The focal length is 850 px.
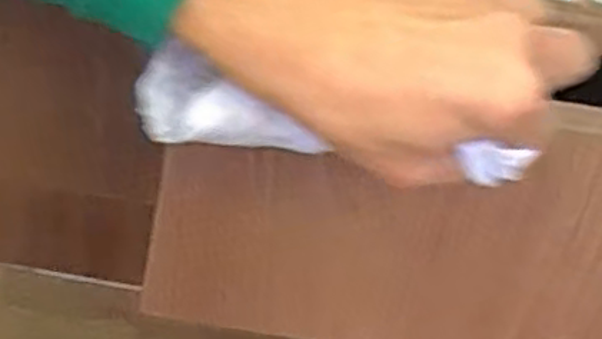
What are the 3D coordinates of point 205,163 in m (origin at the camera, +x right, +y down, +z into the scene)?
(-0.044, -0.003, 0.385)

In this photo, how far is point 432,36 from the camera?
0.298 m

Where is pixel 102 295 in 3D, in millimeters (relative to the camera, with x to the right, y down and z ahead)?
(-305, 194, 1286)

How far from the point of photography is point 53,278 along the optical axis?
50.64 inches

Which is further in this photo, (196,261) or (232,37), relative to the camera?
(196,261)

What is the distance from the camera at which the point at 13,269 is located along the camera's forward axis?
1.278m

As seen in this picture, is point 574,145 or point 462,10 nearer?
point 462,10

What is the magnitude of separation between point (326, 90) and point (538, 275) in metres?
0.186

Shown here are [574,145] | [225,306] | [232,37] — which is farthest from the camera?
[225,306]

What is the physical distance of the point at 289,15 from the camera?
11.68 inches

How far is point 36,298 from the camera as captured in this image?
1239 millimetres

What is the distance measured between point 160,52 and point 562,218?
0.206 meters

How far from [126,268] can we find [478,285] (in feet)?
3.141

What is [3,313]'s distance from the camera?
1.192 meters

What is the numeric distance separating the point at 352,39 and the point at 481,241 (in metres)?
0.163

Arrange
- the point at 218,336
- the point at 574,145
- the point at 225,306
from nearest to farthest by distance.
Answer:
the point at 574,145 < the point at 225,306 < the point at 218,336

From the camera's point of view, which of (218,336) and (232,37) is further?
(218,336)

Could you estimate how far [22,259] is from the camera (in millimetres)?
1300

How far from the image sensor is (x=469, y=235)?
1.379 feet

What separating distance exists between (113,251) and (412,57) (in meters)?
1.084

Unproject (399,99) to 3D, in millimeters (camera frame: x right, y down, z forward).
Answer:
(34, -24, 299)

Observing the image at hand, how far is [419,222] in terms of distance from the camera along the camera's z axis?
415 mm

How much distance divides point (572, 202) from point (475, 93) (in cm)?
13.9
